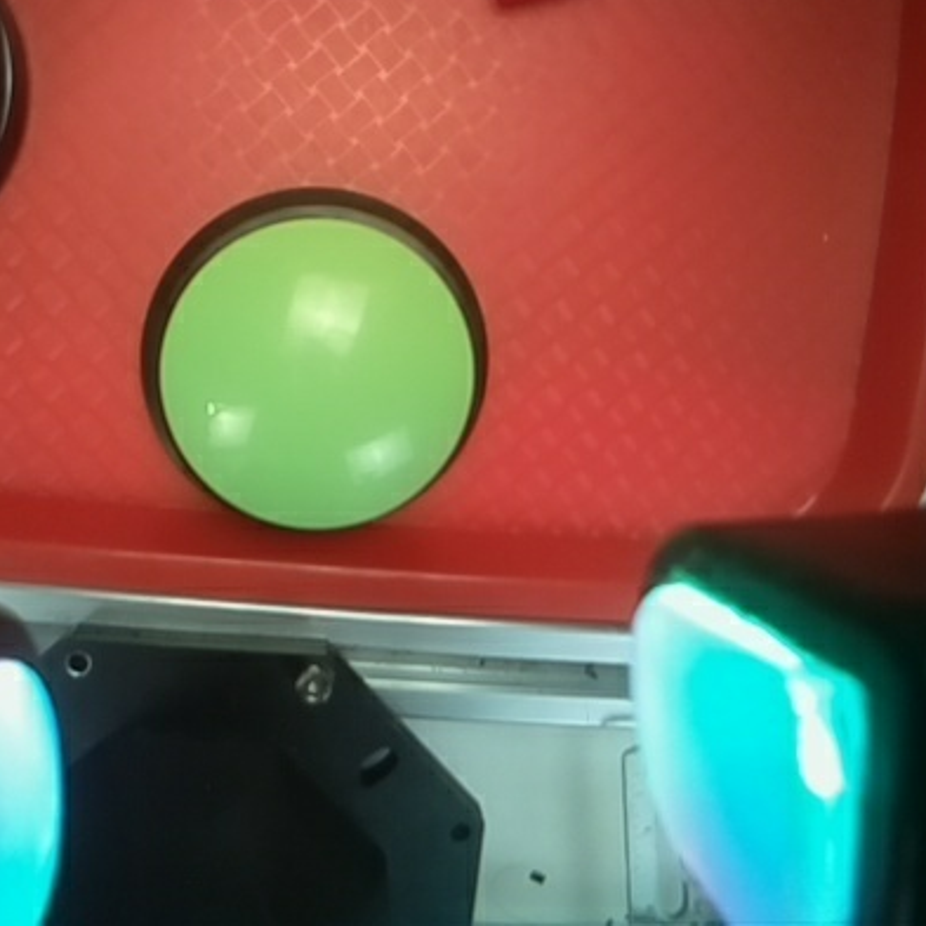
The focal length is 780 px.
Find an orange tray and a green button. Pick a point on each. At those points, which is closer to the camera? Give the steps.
Orange tray: pixel (691, 170), depth ~ 20.5 cm
Green button: pixel (321, 378), depth ~ 17.2 cm
Compare the depths: 17.2 < 20.5
Answer: green button
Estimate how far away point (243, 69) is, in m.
0.196
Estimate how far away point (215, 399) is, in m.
0.172
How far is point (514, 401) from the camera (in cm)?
20.9
